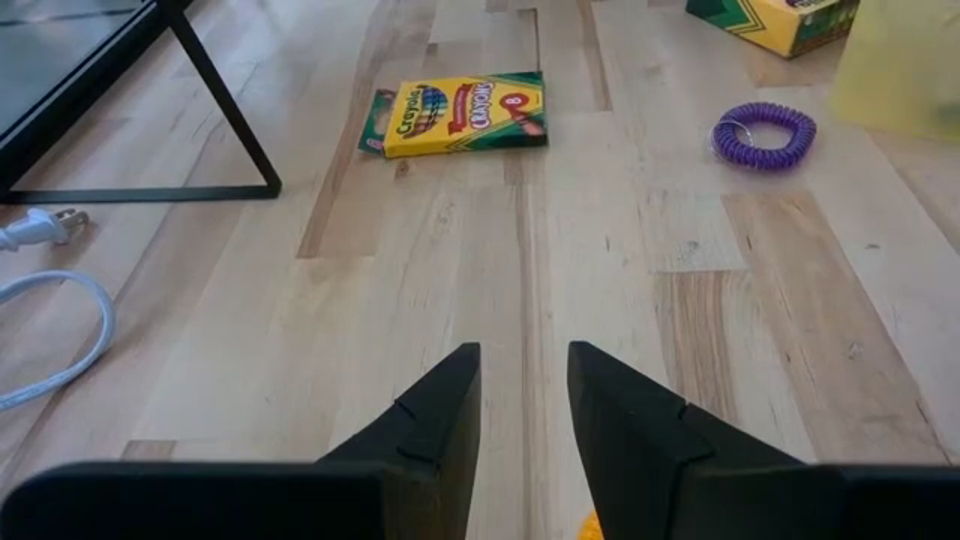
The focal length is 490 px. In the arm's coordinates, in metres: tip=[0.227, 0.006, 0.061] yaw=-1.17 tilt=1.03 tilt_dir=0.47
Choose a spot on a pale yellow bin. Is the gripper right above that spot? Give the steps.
Pale yellow bin: pixel (894, 95)
Going straight down, the gripper lands at: (542, 469)
Error right in the image: about 0.187 m
Error up in the image: about 0.164 m
Image right, in the arm's axes = (cos(yaw), sin(yaw)) = (cos(-1.17), sin(-1.17)) = (0.390, -0.921)
Image up, in the arm's axes = (-sin(yaw), cos(yaw)) = (0.921, 0.390)
Move = error right * image right + error up * image up = 0.187 * (0.390, -0.921) + 0.164 * (0.921, 0.390) = (0.224, -0.108) m
New position = tip + move = (0.227, 0.006) + (0.224, -0.108) = (0.451, -0.102) m
Distance to move = sqrt(0.224^2 + (-0.108)^2) = 0.249 m
Lined up (within 0.02 m)? 0.249 >= 0.02, so no
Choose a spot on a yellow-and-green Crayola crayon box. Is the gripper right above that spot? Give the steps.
Yellow-and-green Crayola crayon box: pixel (458, 113)
Going straight down, the gripper lands at: (542, 469)
Error right in the image: about -0.035 m
Error up in the image: about 0.212 m
Image right, in the arm's axes = (cos(yaw), sin(yaw)) = (cos(-1.17), sin(-1.17)) = (0.390, -0.921)
Image up, in the arm's axes = (-sin(yaw), cos(yaw)) = (0.921, 0.390)
Move = error right * image right + error up * image up = -0.035 * (0.390, -0.921) + 0.212 * (0.921, 0.390) = (0.182, 0.115) m
New position = tip + move = (0.227, 0.006) + (0.182, 0.115) = (0.409, 0.121) m
Distance to move = sqrt(0.182^2 + 0.115^2) = 0.215 m
Lined up (within 0.02 m)? 0.215 >= 0.02, so no
